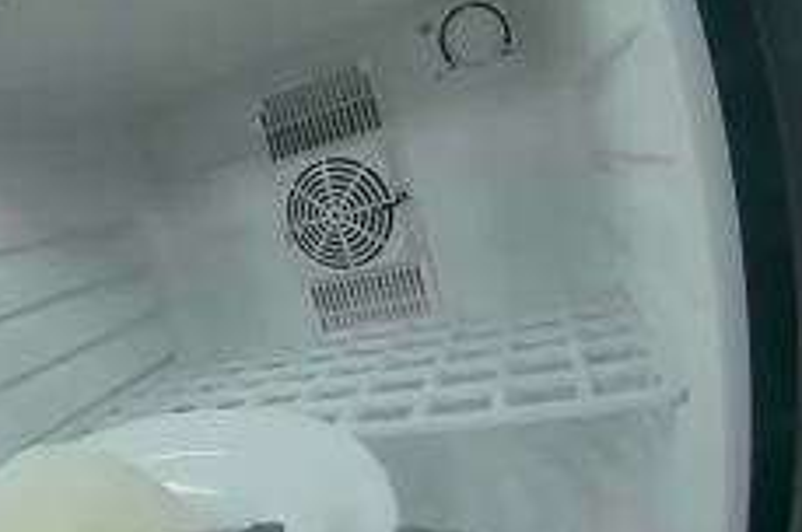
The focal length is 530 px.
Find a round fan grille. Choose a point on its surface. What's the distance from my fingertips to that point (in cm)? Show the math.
Where the fingertips would meet: pixel (314, 516), depth: about 10.7 cm
Round fan grille: pixel (341, 215), depth: about 37.0 cm
Forward = object depth - fingertip depth = 37.0 - 10.7 = 26.3 cm
Right of the fingertips: about 0.3 cm
Down from the fingertips: about -9.1 cm
Distance = sqrt(forward^2 + right^2 + down^2) = sqrt(26.3^2 + 0.3^2 + (-9.1)^2) = 27.8 cm
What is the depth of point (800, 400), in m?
0.107
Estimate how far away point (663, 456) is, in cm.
22.0
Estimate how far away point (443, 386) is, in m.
0.244
